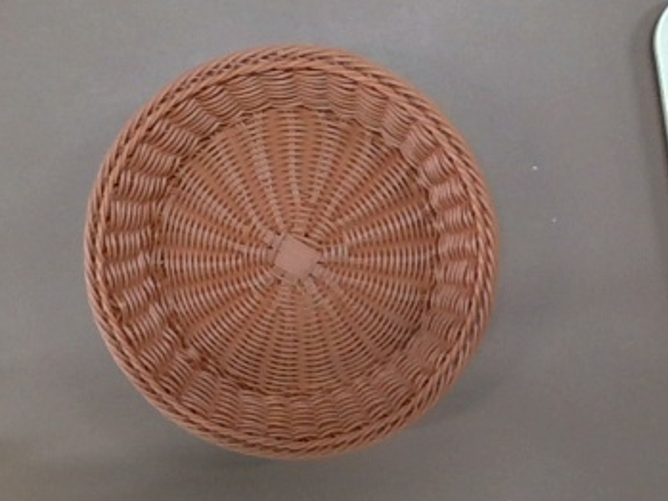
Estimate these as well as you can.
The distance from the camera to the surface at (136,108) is 57.2cm.
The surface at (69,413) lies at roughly 59.6cm from the camera.
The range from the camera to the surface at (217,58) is 51.4cm.
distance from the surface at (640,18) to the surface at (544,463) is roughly 35.2cm
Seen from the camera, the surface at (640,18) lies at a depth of 56.8cm.
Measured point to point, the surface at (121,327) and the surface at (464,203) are 26.2cm apart.
